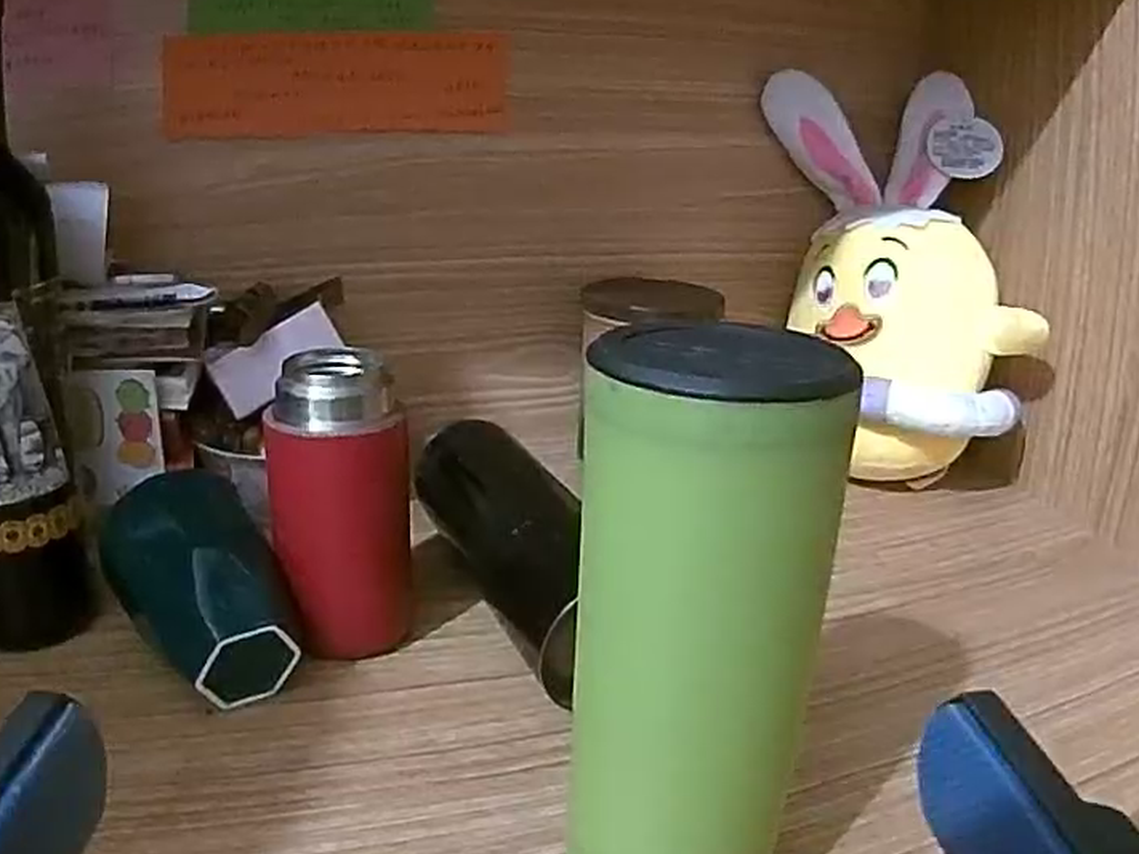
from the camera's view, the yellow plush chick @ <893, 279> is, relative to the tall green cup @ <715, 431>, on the right.
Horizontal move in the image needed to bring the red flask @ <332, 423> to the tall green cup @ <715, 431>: right.
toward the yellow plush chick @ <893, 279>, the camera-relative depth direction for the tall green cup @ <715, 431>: farther
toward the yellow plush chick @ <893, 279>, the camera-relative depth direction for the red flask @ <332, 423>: farther
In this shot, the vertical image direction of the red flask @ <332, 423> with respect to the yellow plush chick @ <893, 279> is down.
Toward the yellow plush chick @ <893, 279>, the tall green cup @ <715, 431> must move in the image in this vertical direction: up.
